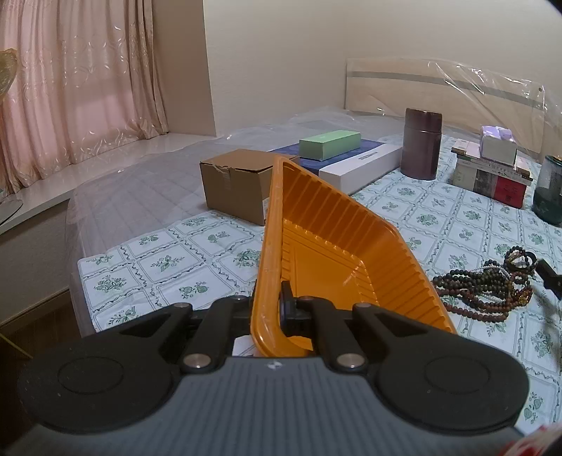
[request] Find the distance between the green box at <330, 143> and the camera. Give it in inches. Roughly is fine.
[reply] 24 inches
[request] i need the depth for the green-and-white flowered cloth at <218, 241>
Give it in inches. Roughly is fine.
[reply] 17 inches
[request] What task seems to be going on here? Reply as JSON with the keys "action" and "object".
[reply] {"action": "holding or moving with the gripper", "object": "orange open container"}
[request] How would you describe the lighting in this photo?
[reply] Bright and fairly even
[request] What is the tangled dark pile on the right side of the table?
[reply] It looks like a heap of dark beaded or braided strands, such as necklaces.
